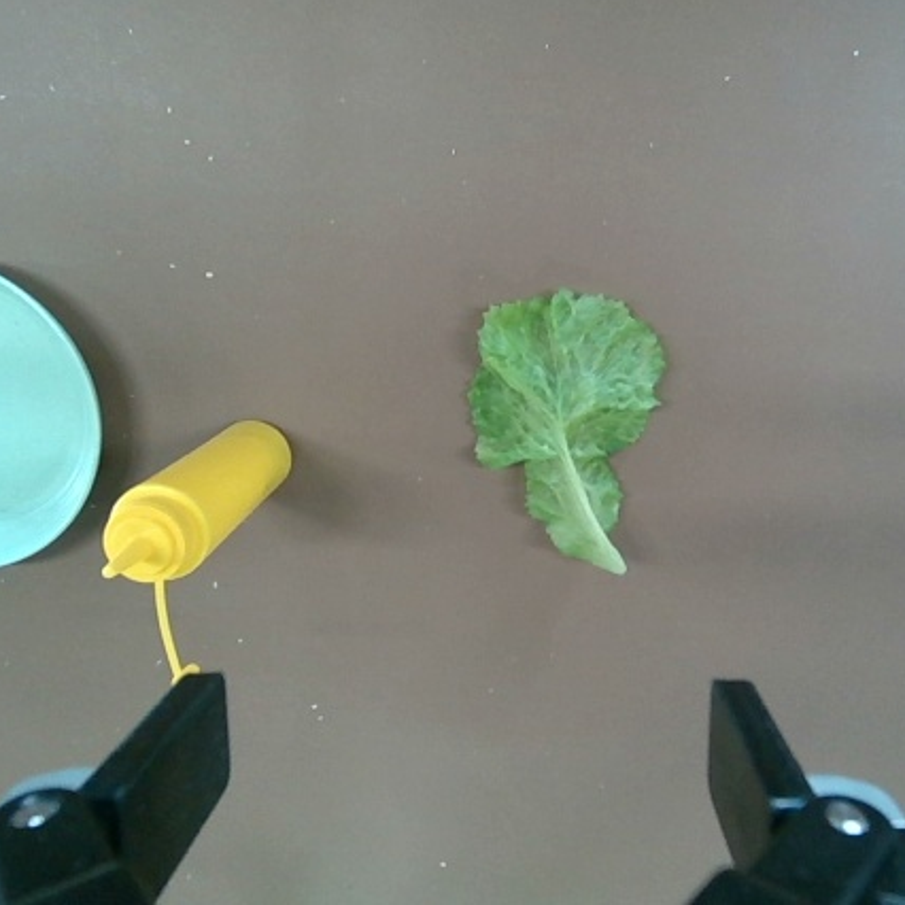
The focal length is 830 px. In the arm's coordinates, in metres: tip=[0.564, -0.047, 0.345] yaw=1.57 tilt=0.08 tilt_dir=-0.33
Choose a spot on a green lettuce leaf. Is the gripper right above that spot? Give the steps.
Green lettuce leaf: pixel (566, 406)
Where the gripper would land: (521, 392)
Error right in the picture ≈ 0.026 m
Error up in the picture ≈ -0.008 m
Picture right, in the arm's axes = (cos(yaw), sin(yaw)) = (cos(1.57), sin(1.57)) = (0.001, 1.000)
Picture up, in the arm's axes = (-sin(yaw), cos(yaw)) = (-1.000, 0.001)
Move = error right · picture right + error up · picture up = 0.026 · (0.001, 1.000) + (-0.008) · (-1.000, 0.001) = (0.008, 0.026) m
Goal = tip + move = (0.564, -0.047) + (0.008, 0.026) = (0.572, -0.021) m
Length of the move = √(0.008² + 0.026²) = 0.027 m
Lined up (within 0.02 m)? 0.027 ≥ 0.02, so no
